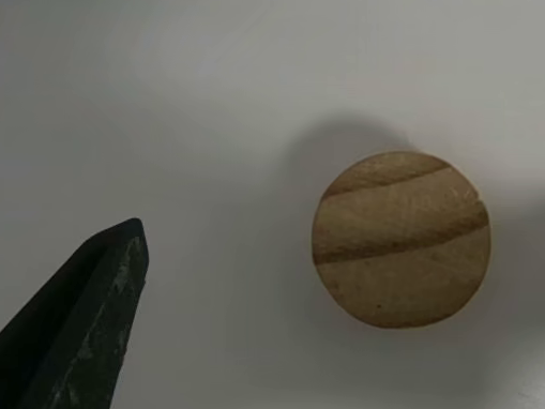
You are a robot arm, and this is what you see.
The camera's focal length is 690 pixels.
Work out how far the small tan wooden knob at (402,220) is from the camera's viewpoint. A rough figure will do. roughly 12cm
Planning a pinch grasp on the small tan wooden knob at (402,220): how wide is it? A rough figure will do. roughly 3cm
